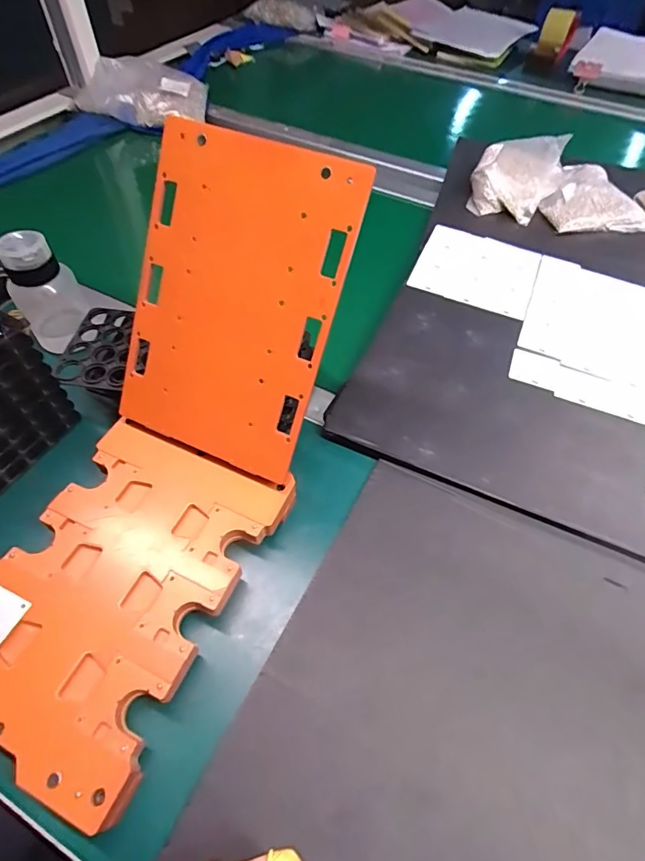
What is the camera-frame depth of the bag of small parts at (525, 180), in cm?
68.7
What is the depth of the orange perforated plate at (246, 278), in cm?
34.8
